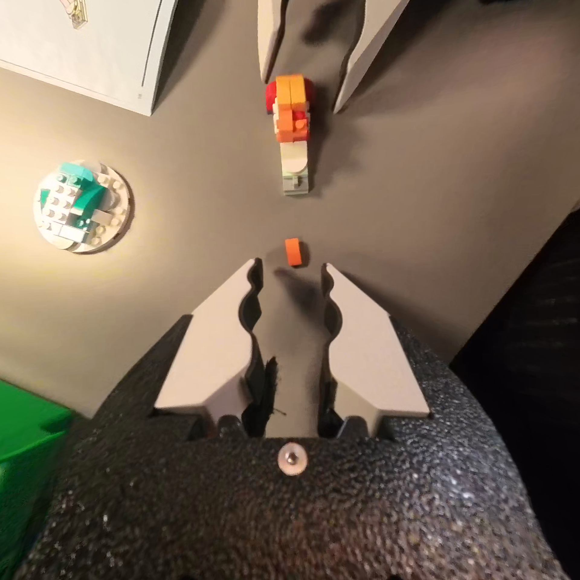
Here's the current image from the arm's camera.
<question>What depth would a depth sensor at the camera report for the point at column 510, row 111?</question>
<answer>~16.3 cm.</answer>
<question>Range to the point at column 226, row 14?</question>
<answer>~17.6 cm.</answer>
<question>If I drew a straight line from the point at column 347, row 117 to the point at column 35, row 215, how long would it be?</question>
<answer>~22.2 cm.</answer>
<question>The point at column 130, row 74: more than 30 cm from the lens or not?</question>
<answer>No.</answer>
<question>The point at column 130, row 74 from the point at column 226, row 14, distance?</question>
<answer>~8.2 cm.</answer>
